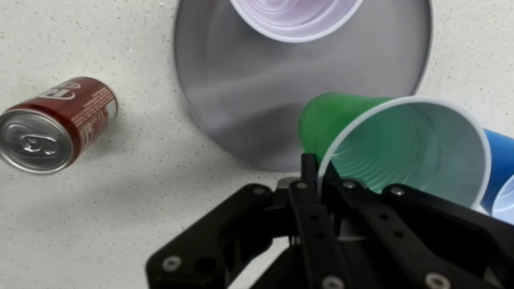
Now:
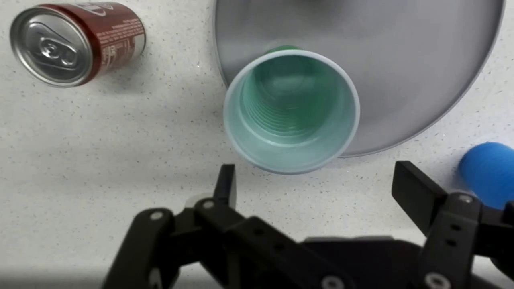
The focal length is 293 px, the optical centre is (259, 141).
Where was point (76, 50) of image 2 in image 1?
[55, 139]
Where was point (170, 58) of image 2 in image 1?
[143, 114]
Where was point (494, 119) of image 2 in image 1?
[452, 101]
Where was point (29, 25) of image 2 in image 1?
[7, 127]
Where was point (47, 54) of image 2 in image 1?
[29, 149]
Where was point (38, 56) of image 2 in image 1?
[22, 152]
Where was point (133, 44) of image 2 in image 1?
[106, 113]
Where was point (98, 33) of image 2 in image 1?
[72, 118]
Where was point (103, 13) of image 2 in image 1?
[72, 96]
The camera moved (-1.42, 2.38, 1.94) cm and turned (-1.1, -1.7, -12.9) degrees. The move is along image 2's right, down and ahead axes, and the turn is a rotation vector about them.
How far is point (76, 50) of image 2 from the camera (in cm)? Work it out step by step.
In image 1: (55, 139)
Lens distortion: small
Without the rotation = (55, 139) rotated by (1.1, 1.7, 12.9) degrees = (73, 90)
Parallax in y = 90 - 50 = 40 px
Pixels from centre = 90 - 141 = -51 px
Depth = (focal length * move down - pixels from centre * move ahead) / parallax = (293 * 2.38 - (-51) * 1.94) / 40 = (697.34 - (-98.94)) / 40 = 796.28 / 40 = 19.9 cm
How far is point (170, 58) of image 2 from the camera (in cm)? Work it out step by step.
In image 1: (143, 114)
Lens distortion: small
Without the rotation = (143, 114) rotated by (1.1, 1.7, 12.9) degrees = (162, 85)
Parallax in y = 85 - 58 = 27 px
Pixels from centre = 85 - 141 = -56 px
Depth = (focal length * move down - pixels from centre * move ahead) / parallax = (293 * 2.38 - (-56) * 1.94) / 27 = (697.34 - (-108.64)) / 27 = 805.98 / 27 = 29.9 cm
